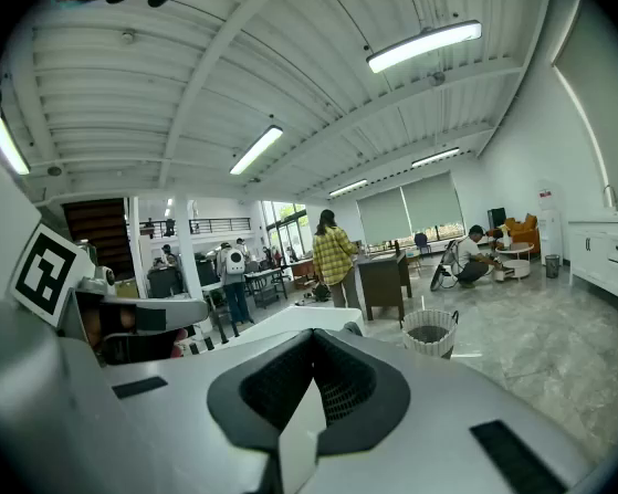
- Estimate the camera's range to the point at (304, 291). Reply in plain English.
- 14.0ft from the camera.
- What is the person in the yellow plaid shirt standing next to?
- A dark brown desk
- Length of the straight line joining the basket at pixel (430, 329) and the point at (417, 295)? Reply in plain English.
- Around 4.5ft, point to point.
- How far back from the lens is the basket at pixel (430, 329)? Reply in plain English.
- About 3.4ft from the camera.
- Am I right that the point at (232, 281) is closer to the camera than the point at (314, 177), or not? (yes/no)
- Yes
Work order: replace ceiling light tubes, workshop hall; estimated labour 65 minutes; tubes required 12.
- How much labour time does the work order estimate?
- 65 minutes
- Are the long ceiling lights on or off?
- On
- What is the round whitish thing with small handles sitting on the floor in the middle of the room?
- It is a woven basket.
